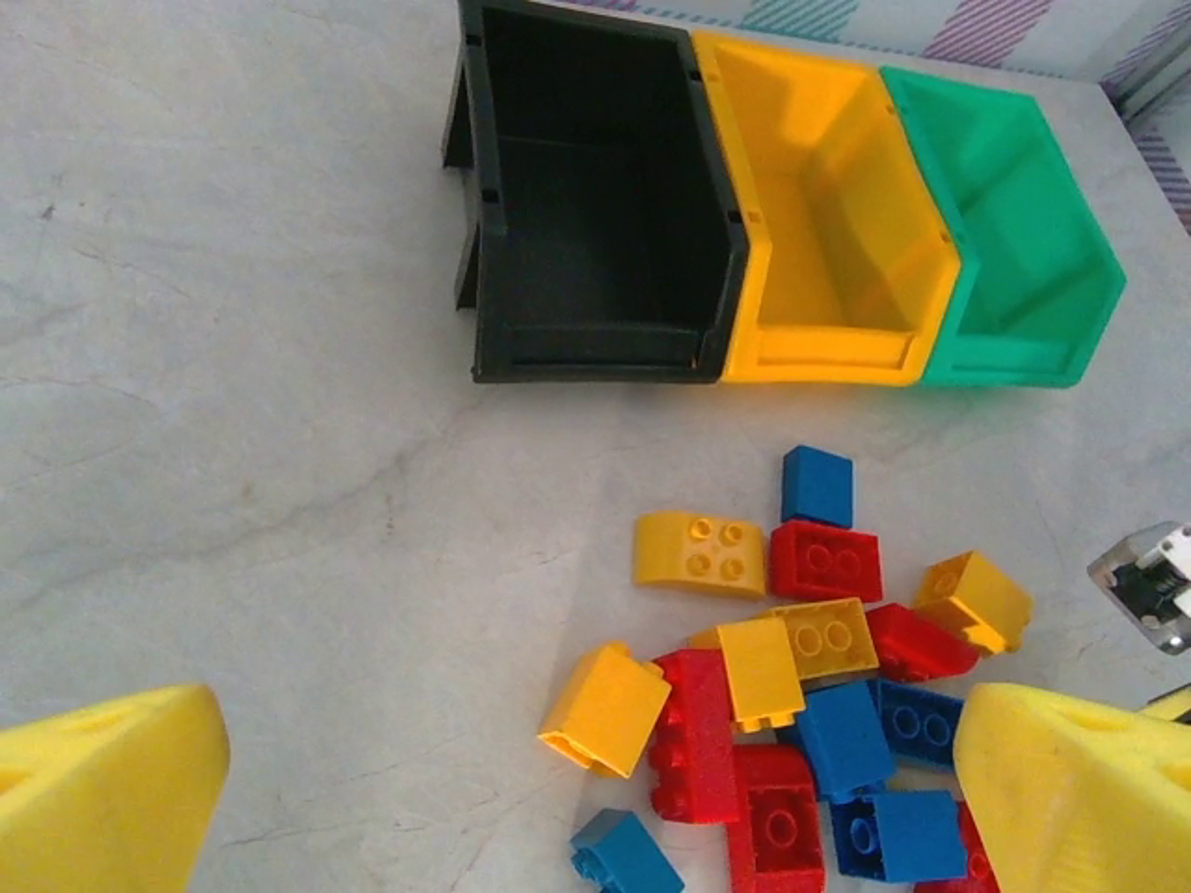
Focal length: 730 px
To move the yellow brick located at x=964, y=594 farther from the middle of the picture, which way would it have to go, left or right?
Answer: right
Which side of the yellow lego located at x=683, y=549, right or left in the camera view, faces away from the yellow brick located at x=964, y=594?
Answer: left
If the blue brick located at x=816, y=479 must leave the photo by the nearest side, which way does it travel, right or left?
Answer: right
